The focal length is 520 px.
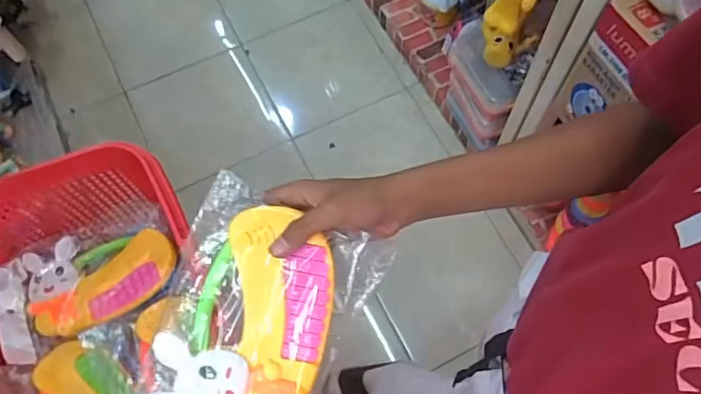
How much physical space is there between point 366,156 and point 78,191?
3.260 ft

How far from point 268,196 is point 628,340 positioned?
283 millimetres

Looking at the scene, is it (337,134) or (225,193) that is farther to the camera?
(337,134)

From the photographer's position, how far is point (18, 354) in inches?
24.62

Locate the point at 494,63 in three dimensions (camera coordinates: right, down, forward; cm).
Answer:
(34.7, -31.6, 125.3)

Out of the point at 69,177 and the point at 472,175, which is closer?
the point at 472,175

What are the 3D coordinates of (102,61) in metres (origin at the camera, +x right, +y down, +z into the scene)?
(-0.769, -0.418, 1.722)

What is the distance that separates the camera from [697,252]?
0.220m

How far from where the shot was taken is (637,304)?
0.254 m

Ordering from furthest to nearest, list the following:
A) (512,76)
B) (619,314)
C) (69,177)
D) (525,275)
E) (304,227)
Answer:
(512,76)
(69,177)
(525,275)
(304,227)
(619,314)

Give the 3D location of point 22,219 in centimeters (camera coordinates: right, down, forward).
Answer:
(-38.4, 2.9, 63.9)

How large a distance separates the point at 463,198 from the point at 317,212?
0.126 meters

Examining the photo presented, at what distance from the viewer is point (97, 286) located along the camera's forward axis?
65.8 centimetres

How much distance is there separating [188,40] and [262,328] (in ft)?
5.135

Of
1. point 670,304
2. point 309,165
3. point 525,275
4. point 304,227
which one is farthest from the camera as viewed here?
point 309,165

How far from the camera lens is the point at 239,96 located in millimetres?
1631

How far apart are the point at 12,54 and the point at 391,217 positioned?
1600 millimetres

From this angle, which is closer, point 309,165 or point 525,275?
point 525,275

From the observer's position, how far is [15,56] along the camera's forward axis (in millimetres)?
1611

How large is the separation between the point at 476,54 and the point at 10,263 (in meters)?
1.069

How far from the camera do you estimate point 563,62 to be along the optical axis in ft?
3.116

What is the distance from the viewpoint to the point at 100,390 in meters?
0.603

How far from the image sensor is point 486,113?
1293mm
